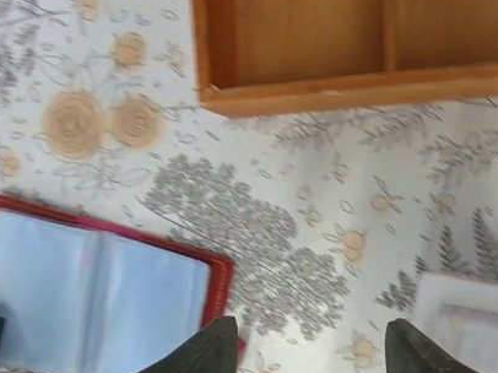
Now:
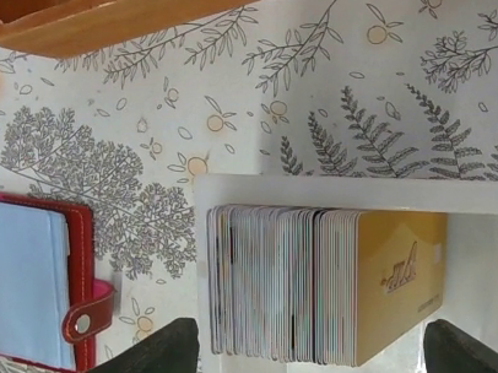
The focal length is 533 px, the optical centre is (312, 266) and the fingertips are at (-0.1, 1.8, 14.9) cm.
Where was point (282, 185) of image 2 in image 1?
out of view
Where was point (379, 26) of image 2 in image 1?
out of view
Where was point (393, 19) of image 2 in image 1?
out of view
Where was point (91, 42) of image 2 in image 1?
[277, 111]
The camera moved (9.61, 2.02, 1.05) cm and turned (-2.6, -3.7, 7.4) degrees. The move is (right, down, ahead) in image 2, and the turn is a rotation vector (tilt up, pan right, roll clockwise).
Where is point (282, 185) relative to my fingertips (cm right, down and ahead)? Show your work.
In image 1: out of view, so can't triangulate
Estimated depth: about 19.3 cm
Right of the camera = (x - centre x) * depth / focal length = (282 - 312) * 19.3 / 533 = -1.1 cm
Down from the camera = (y - centre y) * depth / focal length = (185 - 266) * 19.3 / 533 = -2.9 cm
Offset = (right, down, depth) - fingertips = (-1.1, -2.9, 19.3) - (-0.1, 1.8, 14.9) = (-1.0, -4.7, 4.4) cm
If I closed now, would that point be between the fingertips? no
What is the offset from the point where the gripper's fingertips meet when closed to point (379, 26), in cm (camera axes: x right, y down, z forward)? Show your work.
In image 1: out of view, so can't triangulate
Estimated depth: about 23.5 cm
Right of the camera = (x - centre x) * depth / focal length = (379 - 312) * 23.5 / 533 = 3.0 cm
Down from the camera = (y - centre y) * depth / focal length = (26 - 266) * 23.5 / 533 = -10.6 cm
Offset = (right, down, depth) - fingertips = (3.0, -10.6, 23.5) - (-0.1, 1.8, 14.9) = (3.1, -12.4, 8.6) cm
If I closed now, would that point be between the fingertips? no
